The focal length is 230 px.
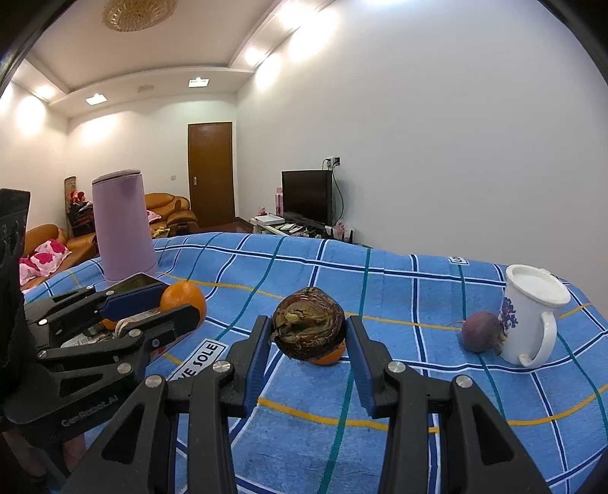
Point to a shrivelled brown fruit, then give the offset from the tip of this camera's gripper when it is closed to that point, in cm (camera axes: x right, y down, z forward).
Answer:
(309, 329), offset (0.0, -0.4, -1.9)

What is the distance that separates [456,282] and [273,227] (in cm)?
201.6

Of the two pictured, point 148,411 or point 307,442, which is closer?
point 148,411

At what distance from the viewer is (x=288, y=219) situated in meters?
2.32

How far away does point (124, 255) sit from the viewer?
35.6cm

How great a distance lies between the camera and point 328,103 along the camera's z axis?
64.91 inches

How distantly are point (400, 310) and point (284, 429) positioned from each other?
0.21 m

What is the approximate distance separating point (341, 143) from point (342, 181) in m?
0.32

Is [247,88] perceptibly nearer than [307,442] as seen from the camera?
No

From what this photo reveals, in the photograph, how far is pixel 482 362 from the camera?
186mm

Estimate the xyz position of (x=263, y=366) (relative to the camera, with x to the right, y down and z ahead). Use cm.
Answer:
(-1.9, 4.5, 9.4)

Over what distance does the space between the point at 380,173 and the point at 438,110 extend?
0.59 metres

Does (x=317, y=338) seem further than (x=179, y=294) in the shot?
No

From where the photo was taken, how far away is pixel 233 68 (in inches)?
101.04

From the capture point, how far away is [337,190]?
1.81 meters

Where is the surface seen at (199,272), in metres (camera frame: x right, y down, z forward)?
(-0.195, 0.019, 0.393)

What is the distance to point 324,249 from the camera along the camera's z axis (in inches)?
14.92

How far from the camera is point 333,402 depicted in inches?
6.78
